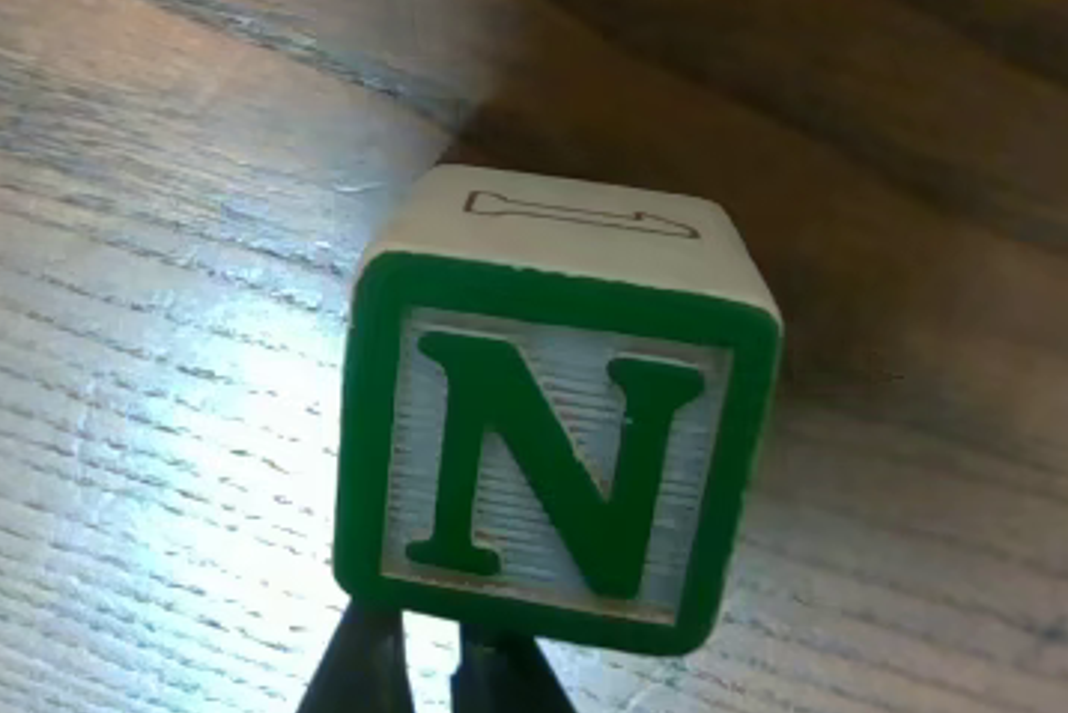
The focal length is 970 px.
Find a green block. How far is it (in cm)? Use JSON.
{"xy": [568, 329], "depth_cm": 6.6}
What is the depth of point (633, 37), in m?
0.089
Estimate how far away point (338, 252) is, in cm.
10.0
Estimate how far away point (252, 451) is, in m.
0.109
